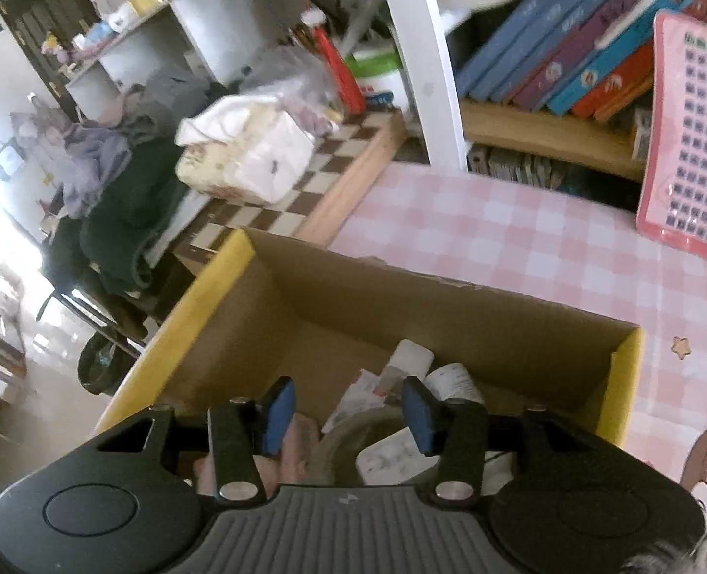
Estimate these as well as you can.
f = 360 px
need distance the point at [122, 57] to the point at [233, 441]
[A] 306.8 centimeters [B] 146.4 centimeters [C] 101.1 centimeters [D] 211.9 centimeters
C
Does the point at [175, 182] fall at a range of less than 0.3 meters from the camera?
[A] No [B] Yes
A
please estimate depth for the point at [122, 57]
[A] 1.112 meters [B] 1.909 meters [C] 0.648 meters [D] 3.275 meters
C
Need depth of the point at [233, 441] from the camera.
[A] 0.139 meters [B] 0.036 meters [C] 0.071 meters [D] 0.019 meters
C
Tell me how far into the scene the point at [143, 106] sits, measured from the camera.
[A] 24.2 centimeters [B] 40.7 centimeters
B
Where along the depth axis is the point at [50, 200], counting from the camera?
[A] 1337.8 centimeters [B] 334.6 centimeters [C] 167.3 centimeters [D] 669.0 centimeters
C
